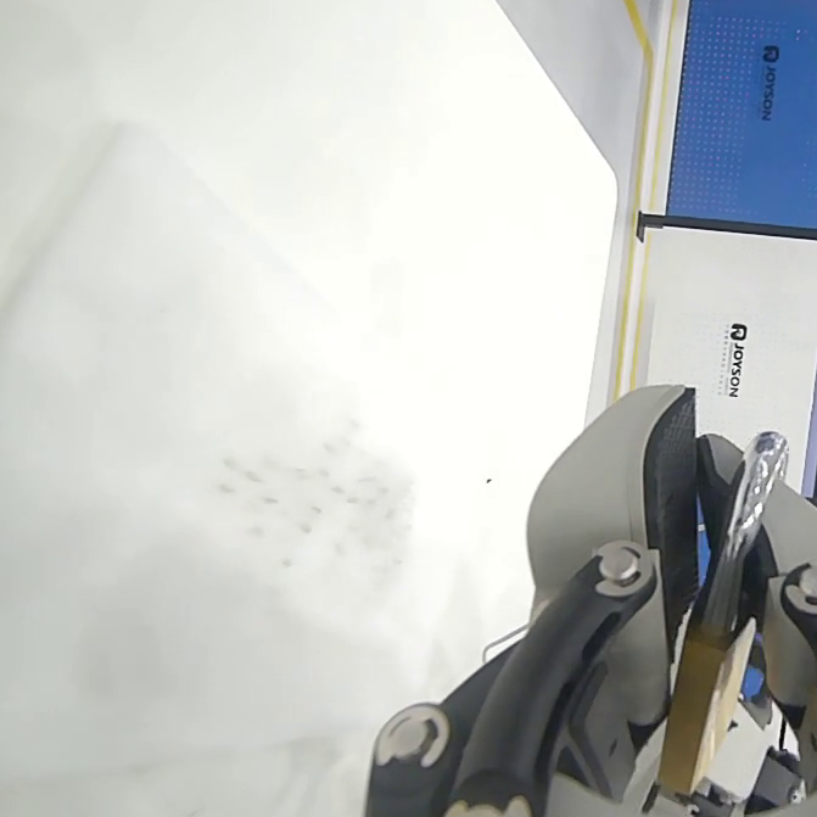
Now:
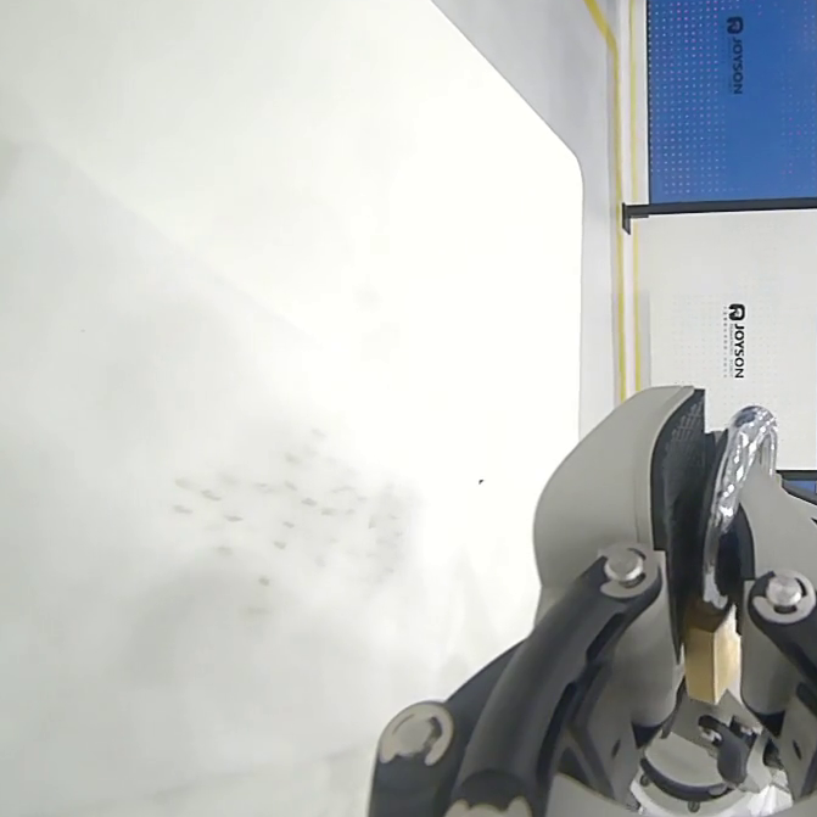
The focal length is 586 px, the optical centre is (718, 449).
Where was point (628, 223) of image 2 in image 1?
[642, 231]
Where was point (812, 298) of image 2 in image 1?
[814, 327]
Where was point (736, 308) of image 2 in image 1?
[737, 328]
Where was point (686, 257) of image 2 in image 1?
[694, 272]
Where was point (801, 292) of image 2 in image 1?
[804, 320]
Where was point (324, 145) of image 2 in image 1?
[396, 147]
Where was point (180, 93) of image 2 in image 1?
[275, 86]
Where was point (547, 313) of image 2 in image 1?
[570, 322]
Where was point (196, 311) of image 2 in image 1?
[262, 298]
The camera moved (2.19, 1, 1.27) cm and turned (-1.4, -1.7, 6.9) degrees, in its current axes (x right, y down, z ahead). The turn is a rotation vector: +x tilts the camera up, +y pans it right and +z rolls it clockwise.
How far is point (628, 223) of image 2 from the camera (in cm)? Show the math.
In image 1: (642, 231)
Lens distortion: small
With the camera's turn undone = (642, 231) rotated by (1.4, 1.7, -6.9) degrees = (632, 225)
Parallax in x = 632 - 628 = 4 px, too small to triangulate
Estimated depth ≈ 310.4 cm
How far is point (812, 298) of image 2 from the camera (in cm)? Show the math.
In image 1: (814, 327)
Lens distortion: small
With the camera's turn undone = (814, 327) rotated by (1.4, 1.7, -6.9) degrees = (816, 300)
Parallax in x = 816 - 812 = 4 px, too small to triangulate
Estimated depth ≈ 303.8 cm
